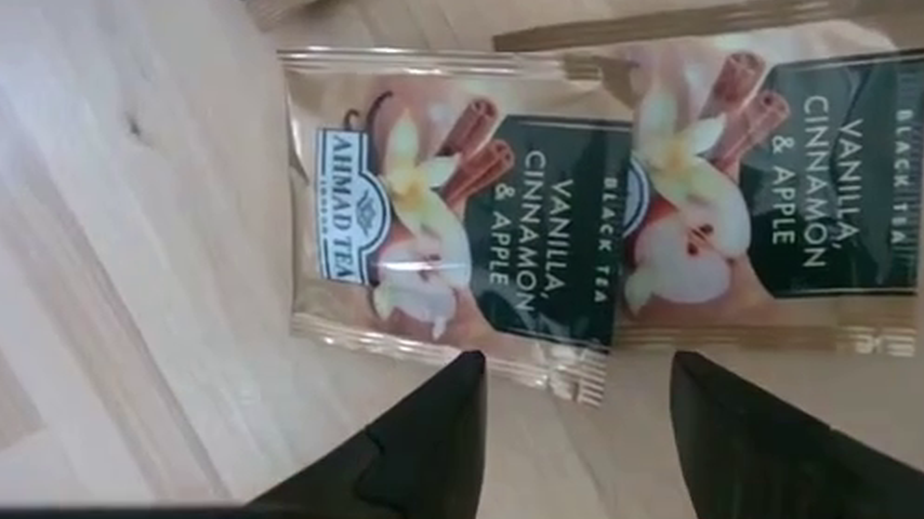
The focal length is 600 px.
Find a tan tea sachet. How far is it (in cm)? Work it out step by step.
Position in the image: (778, 196)
Opposite edges: (703, 342), (715, 7)
Size in the image = sqrt((715 - 703)^2 + (342 - 7)^2) = 335 px
True size ≈ 6.3 cm
Distance from the camera = focal length * true size / size in the image = 600 * 6.3 / 335 = 11.3 cm
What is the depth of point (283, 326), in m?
0.143
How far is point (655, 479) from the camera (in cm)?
13.0
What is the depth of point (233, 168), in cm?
13.8
